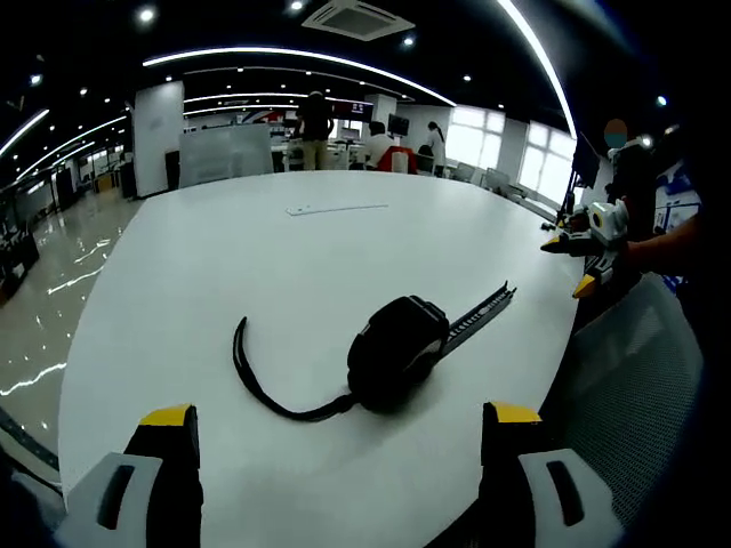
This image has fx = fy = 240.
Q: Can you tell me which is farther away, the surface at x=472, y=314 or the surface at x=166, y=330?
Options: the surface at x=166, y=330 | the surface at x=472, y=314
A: the surface at x=472, y=314
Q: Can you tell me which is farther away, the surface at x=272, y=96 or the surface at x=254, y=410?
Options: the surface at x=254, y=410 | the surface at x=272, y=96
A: the surface at x=272, y=96
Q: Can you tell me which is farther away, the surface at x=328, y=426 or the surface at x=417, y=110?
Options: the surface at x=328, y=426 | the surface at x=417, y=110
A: the surface at x=417, y=110
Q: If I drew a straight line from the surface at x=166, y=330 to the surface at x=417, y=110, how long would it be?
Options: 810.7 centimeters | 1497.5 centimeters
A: 810.7 centimeters
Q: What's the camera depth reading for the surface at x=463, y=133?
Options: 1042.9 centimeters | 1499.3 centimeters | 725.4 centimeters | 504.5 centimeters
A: 504.5 centimeters
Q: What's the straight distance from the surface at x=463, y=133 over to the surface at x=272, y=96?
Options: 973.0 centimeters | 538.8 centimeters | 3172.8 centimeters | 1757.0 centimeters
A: 538.8 centimeters
